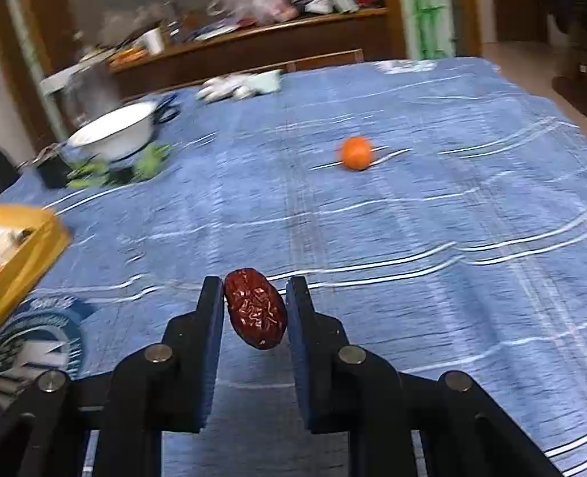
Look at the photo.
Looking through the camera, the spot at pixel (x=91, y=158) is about 45.0 cm away.
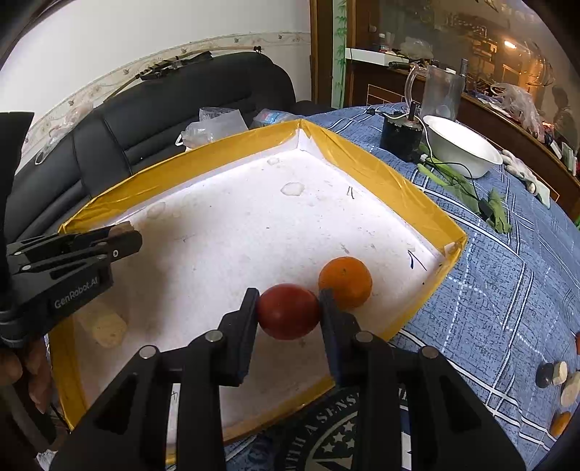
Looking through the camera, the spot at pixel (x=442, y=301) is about 14.3 cm away.
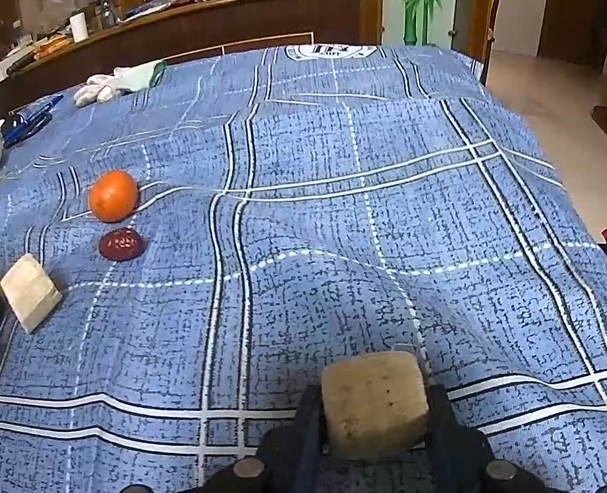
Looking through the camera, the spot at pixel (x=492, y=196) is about 18.8 cm away.
